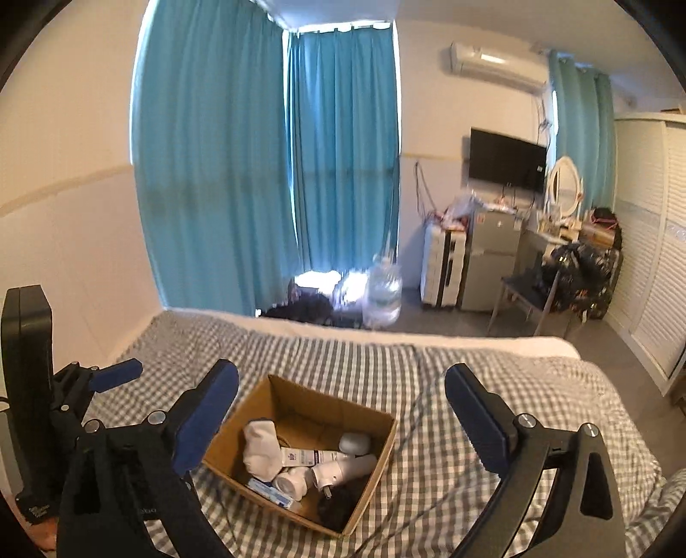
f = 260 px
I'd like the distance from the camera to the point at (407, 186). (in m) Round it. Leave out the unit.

2.02

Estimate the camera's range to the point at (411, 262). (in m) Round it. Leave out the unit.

2.28

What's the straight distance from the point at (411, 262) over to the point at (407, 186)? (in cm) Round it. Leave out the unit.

66

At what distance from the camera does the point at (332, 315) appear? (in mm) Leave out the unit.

1965

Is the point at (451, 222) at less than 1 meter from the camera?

no

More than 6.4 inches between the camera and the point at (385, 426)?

yes

